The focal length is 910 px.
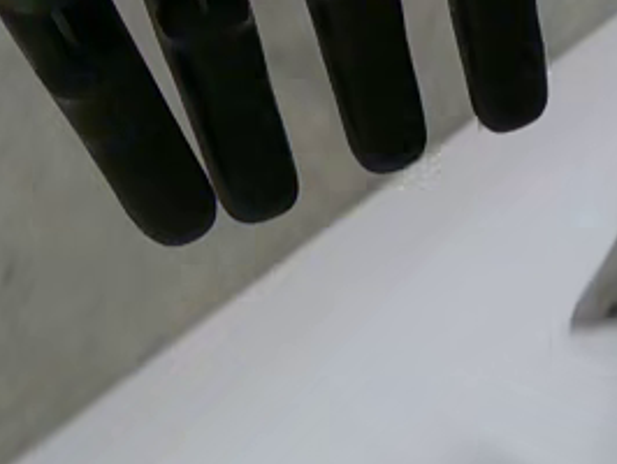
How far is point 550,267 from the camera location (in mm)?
407

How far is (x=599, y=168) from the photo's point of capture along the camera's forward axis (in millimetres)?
475

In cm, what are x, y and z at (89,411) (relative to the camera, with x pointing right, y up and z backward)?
(-14.3, -12.1, -63.1)

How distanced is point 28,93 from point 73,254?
102 mm

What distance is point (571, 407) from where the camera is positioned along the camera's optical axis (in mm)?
304

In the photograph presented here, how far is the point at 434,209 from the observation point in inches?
22.49

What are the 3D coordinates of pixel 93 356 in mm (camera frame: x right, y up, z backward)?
(-141, -85, -642)

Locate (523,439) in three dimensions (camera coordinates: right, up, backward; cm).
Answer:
(7.4, -7.2, -30.6)

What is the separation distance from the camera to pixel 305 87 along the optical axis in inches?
26.36

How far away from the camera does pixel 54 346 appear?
0.634m

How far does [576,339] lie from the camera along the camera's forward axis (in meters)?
0.340

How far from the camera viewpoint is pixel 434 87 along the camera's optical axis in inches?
27.60

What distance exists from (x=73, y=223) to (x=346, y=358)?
0.253 m

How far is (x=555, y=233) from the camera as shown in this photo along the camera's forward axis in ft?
1.431

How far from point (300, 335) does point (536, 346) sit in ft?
0.634

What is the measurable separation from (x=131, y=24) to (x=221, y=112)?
0.508 m
